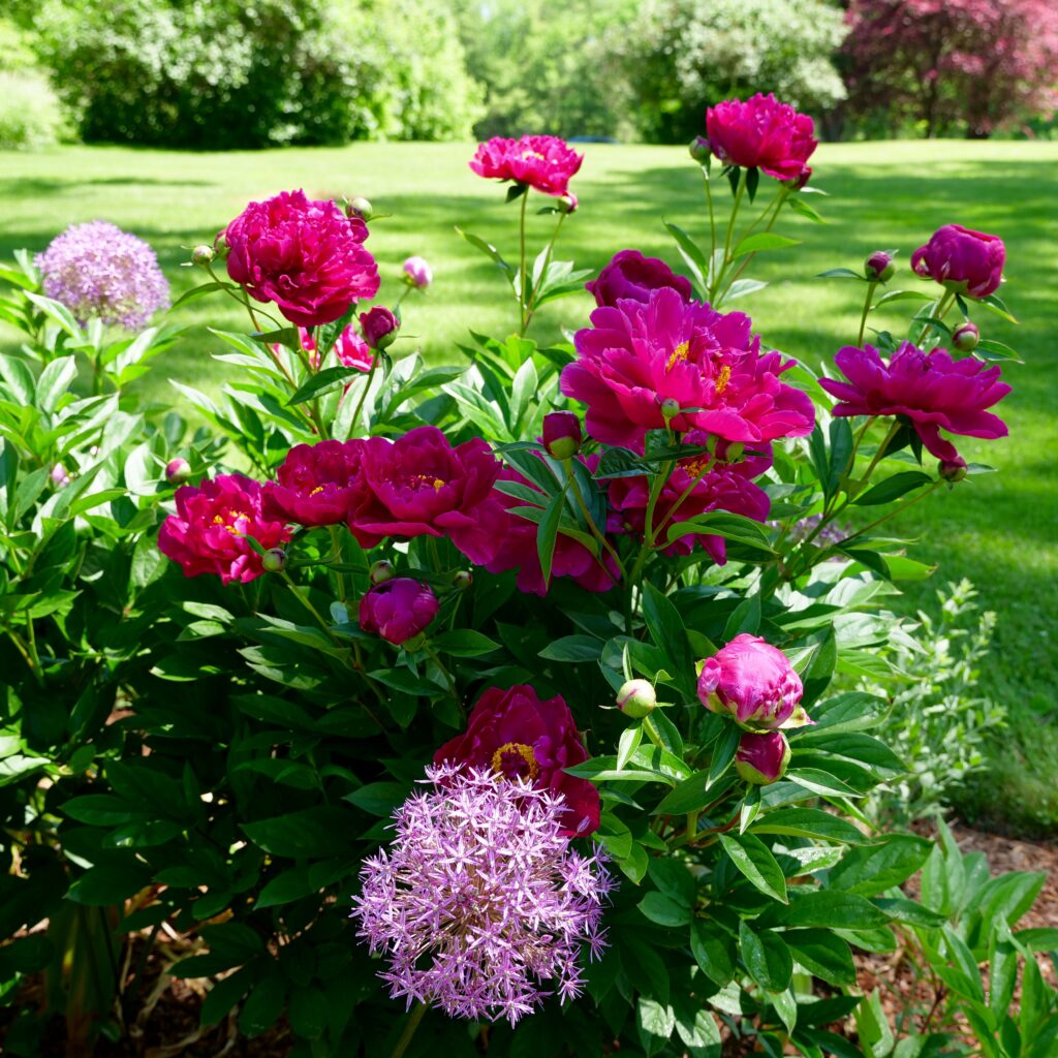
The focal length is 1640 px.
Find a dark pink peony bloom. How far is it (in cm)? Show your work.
Pixel: (680, 375)
Edge pixels: (577, 351), (809, 400)
Size in the image = √((809 − 577)² + (400 − 351)²) = 237 px
Real size ≈ 14.0 cm
Depth = focal length × real size ÷ size in the image = 1640 × 14.0 ÷ 237 = 96.9 cm
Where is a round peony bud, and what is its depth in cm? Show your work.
Pixel: (399, 611)
Edge pixels: (360, 616), (439, 604)
Size in the image = √((439 − 360)² + (616 − 604)²) = 80 px
Real size ≈ 4.8 cm
Depth = focal length × real size ÷ size in the image = 1640 × 4.8 ÷ 80 = 98.4 cm
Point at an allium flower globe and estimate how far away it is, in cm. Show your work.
Pixel: (481, 898)
Edge pixels: (429, 769), (530, 1013)
Size in the image = √((530 − 429)² + (1013 − 769)²) = 264 px
Real size ≈ 15.0 cm
Depth = focal length × real size ÷ size in the image = 1640 × 15.0 ÷ 264 = 93.2 cm
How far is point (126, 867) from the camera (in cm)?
119.3
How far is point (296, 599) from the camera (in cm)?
120.8
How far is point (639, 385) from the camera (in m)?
0.944
